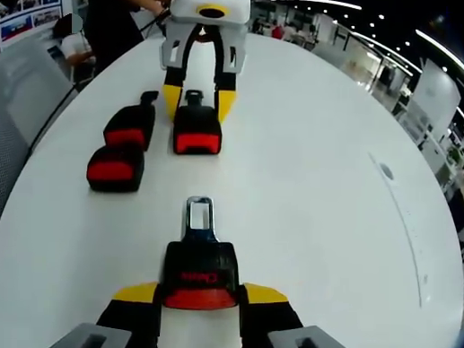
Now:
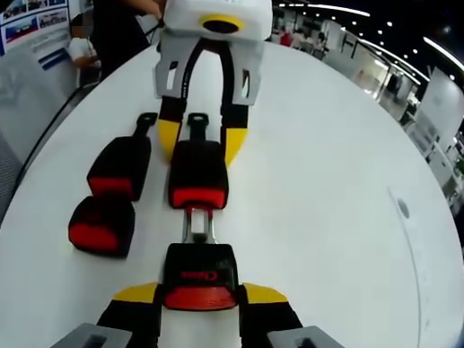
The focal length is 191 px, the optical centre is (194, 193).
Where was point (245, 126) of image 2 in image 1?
[234, 90]
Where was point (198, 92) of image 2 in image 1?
[194, 74]
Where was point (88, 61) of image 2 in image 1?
[82, 58]
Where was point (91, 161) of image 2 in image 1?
[102, 128]
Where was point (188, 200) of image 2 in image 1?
[189, 146]
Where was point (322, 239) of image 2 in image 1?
[309, 181]
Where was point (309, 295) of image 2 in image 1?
[303, 225]
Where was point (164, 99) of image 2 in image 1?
[168, 69]
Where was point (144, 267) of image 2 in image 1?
[153, 200]
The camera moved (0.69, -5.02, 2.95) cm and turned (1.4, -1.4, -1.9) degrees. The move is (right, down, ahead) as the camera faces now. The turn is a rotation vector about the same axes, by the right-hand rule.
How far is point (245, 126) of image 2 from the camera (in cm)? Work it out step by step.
In image 1: (234, 90)
Lens distortion: too large to triangulate
Depth by eye ≈ 17.0 cm
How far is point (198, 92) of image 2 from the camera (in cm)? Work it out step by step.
In image 1: (194, 74)
Lens distortion: too large to triangulate
Depth by eye ≈ 32.0 cm
